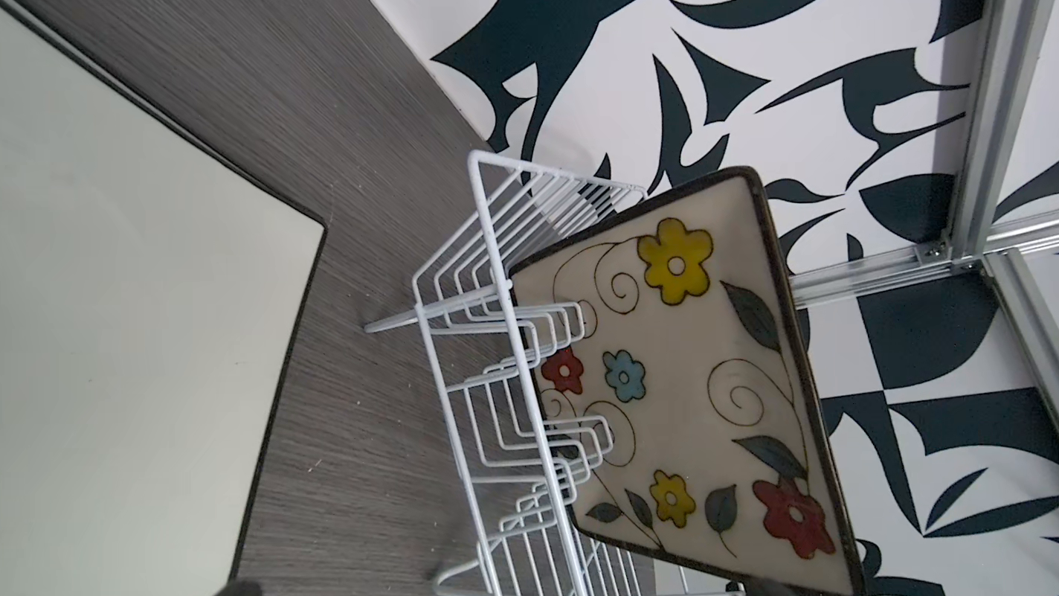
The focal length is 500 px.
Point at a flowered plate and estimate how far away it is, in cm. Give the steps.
Position in the image: (713, 490)
Endpoints: (630, 210), (725, 575)
Span in pixels = sqrt((725 - 630)^2 + (575 - 210)^2) = 377 px
True span ≈ 21.3 cm
Depth = focal length * true span / span in pixels = 500 * 21.3 / 377 = 28.2 cm
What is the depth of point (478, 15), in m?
0.416
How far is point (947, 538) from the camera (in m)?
0.547
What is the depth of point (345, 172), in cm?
31.1
